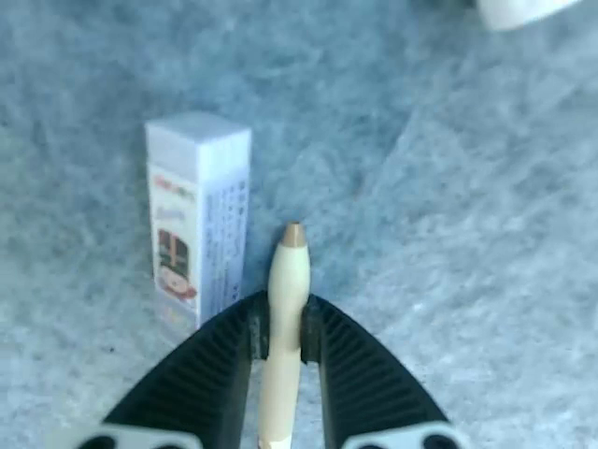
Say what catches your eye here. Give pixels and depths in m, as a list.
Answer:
- cream pencil [288, 271]: 0.111 m
- eraser [198, 215]: 0.093 m

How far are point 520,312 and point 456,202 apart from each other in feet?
0.138

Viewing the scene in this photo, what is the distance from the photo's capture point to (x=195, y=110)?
0.096m

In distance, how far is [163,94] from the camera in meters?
0.094

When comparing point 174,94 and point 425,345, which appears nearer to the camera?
point 174,94

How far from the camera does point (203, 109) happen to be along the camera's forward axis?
0.313 feet

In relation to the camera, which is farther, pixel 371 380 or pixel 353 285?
pixel 353 285

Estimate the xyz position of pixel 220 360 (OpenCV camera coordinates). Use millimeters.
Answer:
(-20, 31, 96)

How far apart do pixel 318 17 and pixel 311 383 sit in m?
0.105

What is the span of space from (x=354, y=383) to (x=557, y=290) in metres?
0.065

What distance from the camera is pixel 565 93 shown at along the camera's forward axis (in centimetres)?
9.0

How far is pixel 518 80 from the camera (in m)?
0.089

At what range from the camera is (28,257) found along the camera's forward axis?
4.67 inches

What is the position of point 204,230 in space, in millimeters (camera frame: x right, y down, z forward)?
(-25, 1, 97)

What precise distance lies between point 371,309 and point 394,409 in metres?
0.041

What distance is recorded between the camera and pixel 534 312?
120 mm

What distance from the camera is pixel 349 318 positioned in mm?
111
